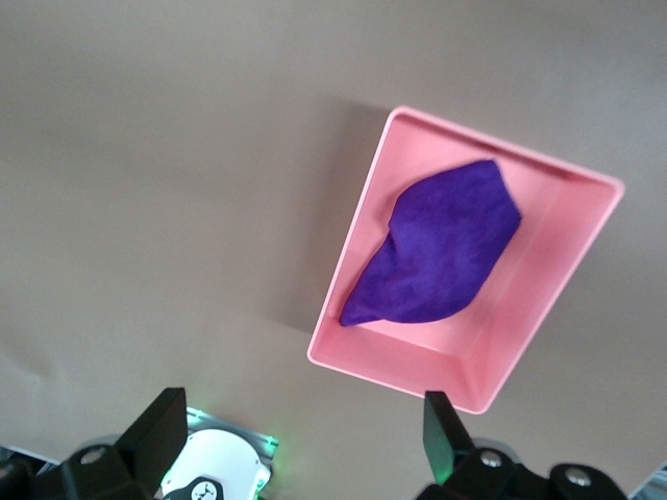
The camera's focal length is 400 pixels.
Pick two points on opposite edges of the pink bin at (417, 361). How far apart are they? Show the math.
Real span ≈ 25.6 cm
Edges: (349, 231), (553, 301)
Span in pixels = √((553 − 349)² + (301 − 231)²) = 216 px
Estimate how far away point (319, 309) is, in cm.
59.4
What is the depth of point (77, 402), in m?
0.726
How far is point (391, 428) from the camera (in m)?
0.666
